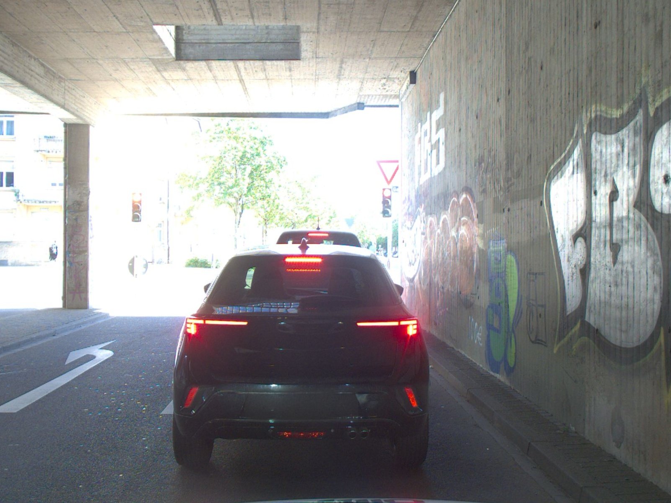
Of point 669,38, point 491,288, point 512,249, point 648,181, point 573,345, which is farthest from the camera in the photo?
point 491,288

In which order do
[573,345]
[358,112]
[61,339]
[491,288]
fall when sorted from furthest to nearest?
[358,112]
[61,339]
[491,288]
[573,345]

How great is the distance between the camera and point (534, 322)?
6.67 m

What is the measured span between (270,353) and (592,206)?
110 inches

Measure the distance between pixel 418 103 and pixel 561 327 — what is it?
834cm

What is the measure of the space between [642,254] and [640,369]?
74cm

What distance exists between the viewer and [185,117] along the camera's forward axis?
17488 mm

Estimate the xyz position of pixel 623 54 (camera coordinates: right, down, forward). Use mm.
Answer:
(2033, -1327, 4774)

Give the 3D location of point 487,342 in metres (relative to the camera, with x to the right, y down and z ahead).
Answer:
(1.87, 1.06, 8.33)

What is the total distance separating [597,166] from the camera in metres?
5.21

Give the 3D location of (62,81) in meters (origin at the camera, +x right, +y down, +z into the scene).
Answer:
(-5.46, -3.23, 13.50)

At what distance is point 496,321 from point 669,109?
4063 millimetres

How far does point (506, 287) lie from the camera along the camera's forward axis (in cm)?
760

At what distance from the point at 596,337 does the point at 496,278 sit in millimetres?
2819

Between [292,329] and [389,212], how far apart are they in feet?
50.6

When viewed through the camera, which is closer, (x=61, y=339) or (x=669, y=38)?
(x=669, y=38)

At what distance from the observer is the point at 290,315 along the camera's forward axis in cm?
419

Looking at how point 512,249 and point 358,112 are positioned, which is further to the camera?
point 358,112

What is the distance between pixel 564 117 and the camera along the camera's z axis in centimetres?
590

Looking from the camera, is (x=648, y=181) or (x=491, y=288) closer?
(x=648, y=181)

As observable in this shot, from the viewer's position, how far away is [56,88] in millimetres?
13229

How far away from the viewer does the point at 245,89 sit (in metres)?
14.9

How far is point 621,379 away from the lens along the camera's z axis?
485 centimetres
